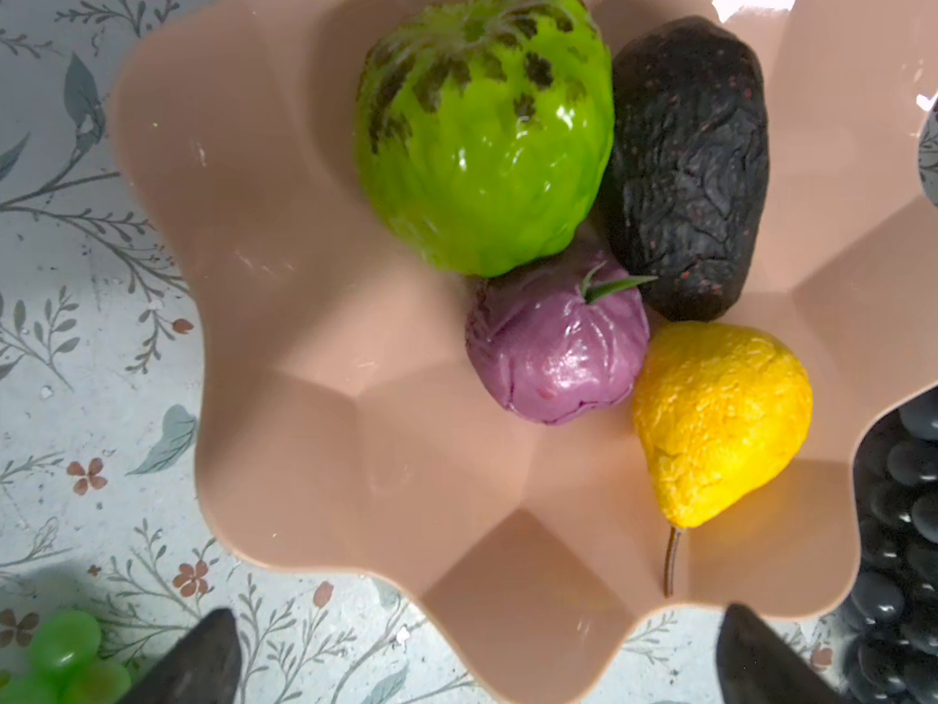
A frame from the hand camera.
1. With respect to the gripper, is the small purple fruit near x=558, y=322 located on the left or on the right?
right
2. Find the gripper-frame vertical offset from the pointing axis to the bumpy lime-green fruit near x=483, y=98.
up 2.9 in
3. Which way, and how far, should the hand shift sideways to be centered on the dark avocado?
right 2.5 in
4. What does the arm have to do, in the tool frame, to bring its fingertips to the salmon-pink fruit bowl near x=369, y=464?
left 1.3 in, then down 1.0 in, then forward 2.8 in
